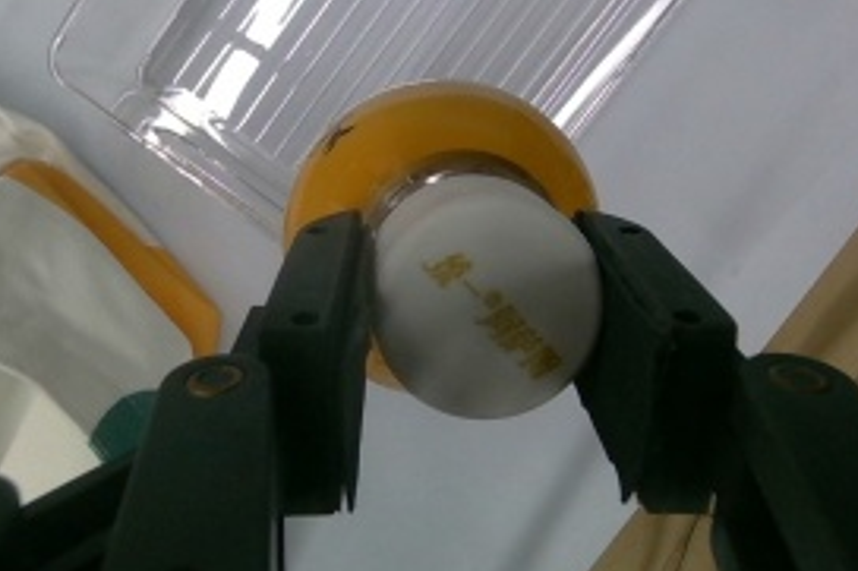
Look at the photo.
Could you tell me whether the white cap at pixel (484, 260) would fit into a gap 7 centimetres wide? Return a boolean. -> true
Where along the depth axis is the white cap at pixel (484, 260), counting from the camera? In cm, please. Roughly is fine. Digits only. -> 9
